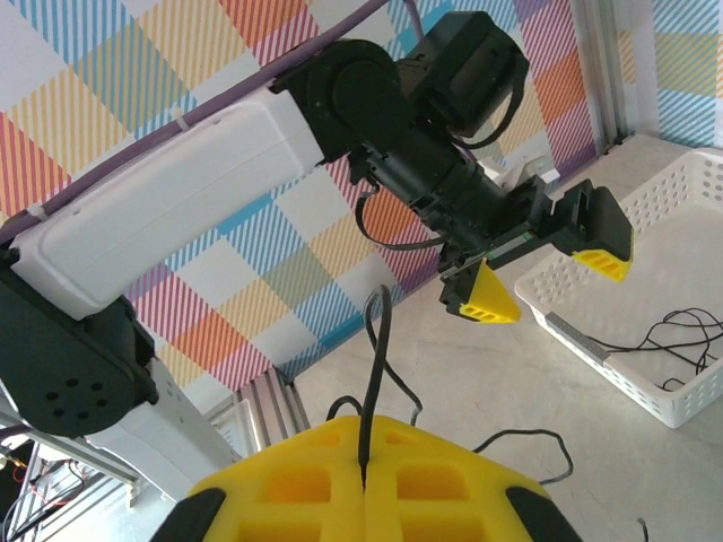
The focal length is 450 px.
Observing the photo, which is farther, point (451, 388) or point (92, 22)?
point (451, 388)

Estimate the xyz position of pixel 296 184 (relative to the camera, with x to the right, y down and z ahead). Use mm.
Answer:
(-84, -124, 628)

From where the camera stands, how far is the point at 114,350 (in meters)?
0.268

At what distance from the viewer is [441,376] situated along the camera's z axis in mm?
598

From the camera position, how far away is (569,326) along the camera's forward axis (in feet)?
1.514

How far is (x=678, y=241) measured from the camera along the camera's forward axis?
0.556m

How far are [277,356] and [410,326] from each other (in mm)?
244

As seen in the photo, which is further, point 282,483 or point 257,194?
point 257,194

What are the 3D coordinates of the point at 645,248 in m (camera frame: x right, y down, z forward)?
(0.375, -0.031, 0.570)

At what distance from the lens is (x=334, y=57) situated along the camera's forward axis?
0.788ft

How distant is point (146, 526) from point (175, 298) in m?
0.354

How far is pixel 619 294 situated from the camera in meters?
0.548

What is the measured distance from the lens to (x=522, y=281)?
53.4 cm

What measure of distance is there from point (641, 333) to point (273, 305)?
0.504 meters

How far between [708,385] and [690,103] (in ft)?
1.464

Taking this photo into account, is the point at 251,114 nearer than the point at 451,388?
Yes

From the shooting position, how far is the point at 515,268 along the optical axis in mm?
662

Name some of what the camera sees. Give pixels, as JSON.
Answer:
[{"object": "thin black cable", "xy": [384, 329]}]
